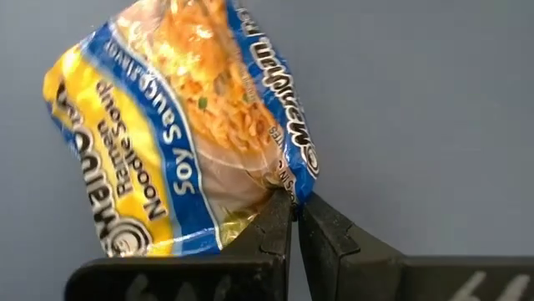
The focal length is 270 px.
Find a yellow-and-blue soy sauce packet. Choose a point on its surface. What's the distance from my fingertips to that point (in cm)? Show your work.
Where the fingertips would meet: pixel (294, 200), depth ≈ 11.0 cm
Yellow-and-blue soy sauce packet: pixel (180, 125), depth ≈ 10.5 cm
Ahead = object depth - fingertip depth = 10.5 - 11.0 = -0.5 cm
Right of the fingertips ≈ -4.5 cm
Down from the fingertips ≈ -3.0 cm
Total distance = √(ahead² + right² + down²) = √((-0.5)² + (-4.5)² + (-3.0)²) = 5.4 cm
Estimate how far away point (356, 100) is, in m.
0.15
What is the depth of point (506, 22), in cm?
16.0
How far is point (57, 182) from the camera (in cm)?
14.7
